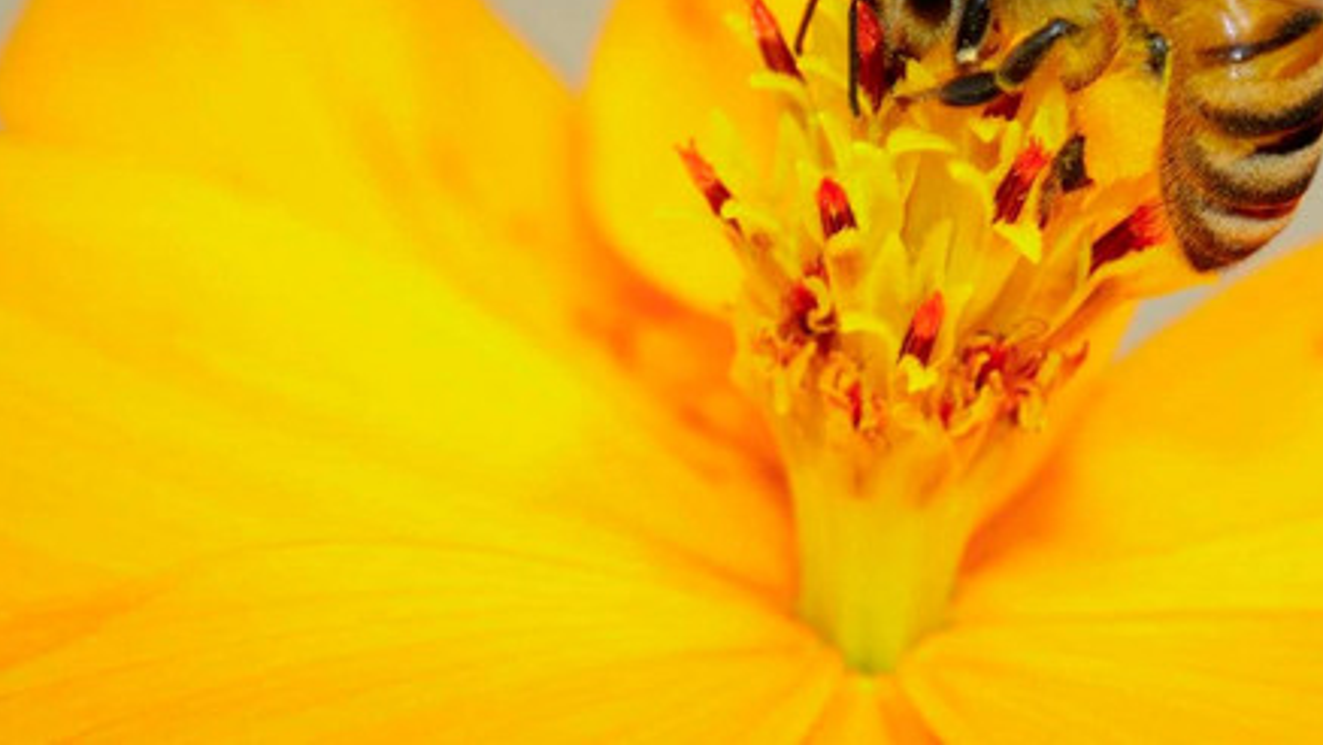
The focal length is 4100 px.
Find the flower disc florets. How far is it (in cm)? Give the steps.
Pixel: (924, 295)
Edge pixels: (858, 652), (936, 77)
Apparent size = sqrt((936 - 858)**2 + (652 - 77)**2) = 580 px
True size ~ 1.1 cm
Distance = focal length * true size / apparent size = 4100 * 1.1 / 580 = 7.8 cm
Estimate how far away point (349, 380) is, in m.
0.08
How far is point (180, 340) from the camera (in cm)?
8.1
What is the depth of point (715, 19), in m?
0.09
